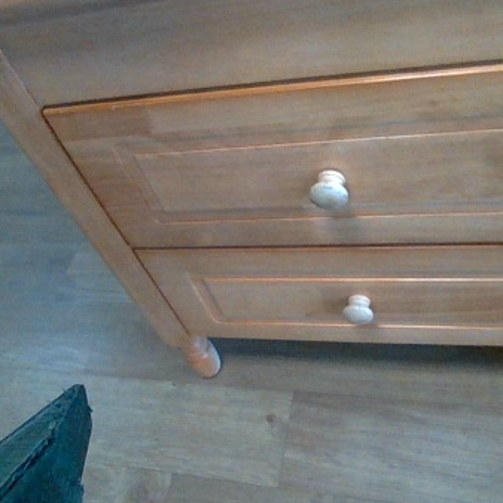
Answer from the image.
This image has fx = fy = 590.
Query: Is the gripper more to the left than the round knob near x=328, y=194 is? Answer yes or no.
Result: Yes.
Query: Is the gripper more to the left than the drawer near x=454, y=293 is? Answer yes or no.
Result: Yes.
Query: From the camera, how far is the round knob near x=328, y=194? (Unit: mm) A rough figure will do. Just the number.
Result: 381
Query: if the hand moves 200 mm straight ahead, does it still fall short of the drawer near x=454, y=293
Answer yes or no.
Result: Yes.
